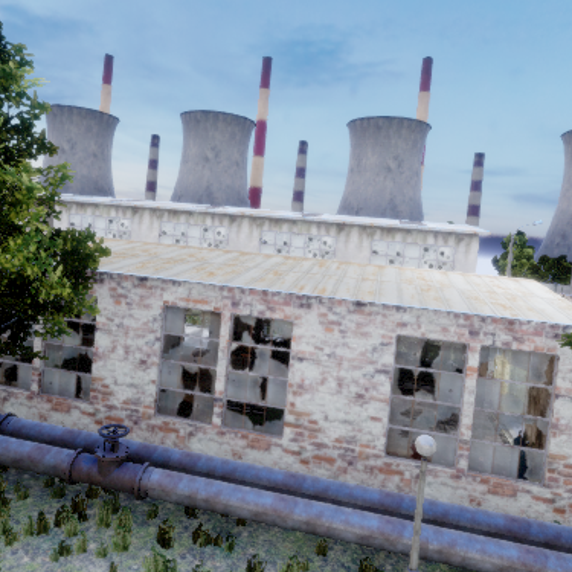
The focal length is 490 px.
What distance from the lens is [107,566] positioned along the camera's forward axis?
935 centimetres

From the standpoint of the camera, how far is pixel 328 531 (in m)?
9.54

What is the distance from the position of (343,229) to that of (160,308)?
895 inches

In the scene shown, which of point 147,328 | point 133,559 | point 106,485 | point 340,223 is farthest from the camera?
point 340,223

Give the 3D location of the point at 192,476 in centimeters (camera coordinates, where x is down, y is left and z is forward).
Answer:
(393, 195, 1036)

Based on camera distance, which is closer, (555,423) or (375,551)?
(375,551)

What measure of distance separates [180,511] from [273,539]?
7.33ft

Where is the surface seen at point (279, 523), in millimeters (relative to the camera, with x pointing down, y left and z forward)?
(4566, 133, 9744)

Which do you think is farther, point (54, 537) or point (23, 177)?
point (54, 537)

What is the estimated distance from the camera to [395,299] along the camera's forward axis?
12.6 meters

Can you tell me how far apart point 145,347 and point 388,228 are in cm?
2370

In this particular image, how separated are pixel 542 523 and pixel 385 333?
193 inches

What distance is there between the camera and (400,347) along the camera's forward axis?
31746 millimetres

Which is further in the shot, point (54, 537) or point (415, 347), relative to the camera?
point (415, 347)

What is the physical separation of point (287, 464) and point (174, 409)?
15.9 feet

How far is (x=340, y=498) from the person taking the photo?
34.6ft

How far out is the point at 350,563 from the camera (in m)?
10.2

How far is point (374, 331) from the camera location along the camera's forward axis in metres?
12.4

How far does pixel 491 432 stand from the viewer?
1834 cm

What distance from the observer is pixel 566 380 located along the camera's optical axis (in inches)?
460

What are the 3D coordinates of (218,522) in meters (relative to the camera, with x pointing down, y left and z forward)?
(5.20, 1.50, 11.13)

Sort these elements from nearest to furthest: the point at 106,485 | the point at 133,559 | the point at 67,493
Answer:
the point at 133,559, the point at 106,485, the point at 67,493

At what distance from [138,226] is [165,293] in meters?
25.9
